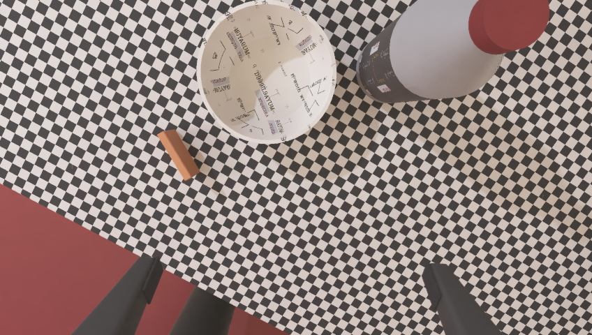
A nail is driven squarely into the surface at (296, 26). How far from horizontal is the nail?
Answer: 20 deg
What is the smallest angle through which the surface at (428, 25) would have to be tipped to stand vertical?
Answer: 28 deg
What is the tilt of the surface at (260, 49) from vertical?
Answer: 90 deg
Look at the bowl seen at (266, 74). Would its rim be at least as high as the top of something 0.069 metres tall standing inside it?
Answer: no
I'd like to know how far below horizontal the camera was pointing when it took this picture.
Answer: 81 deg
